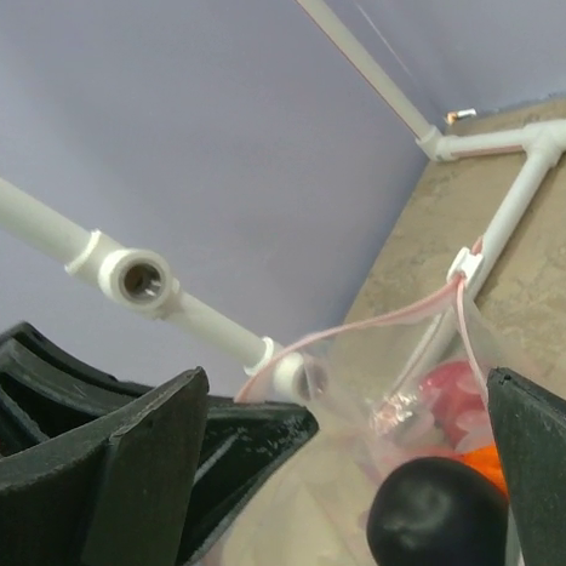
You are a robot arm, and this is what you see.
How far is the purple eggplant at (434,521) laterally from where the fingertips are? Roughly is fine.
Right by 41 millimetres

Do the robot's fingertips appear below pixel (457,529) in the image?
No

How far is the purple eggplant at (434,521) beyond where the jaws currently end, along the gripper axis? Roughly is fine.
~15 millimetres

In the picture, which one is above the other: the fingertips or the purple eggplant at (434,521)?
The fingertips

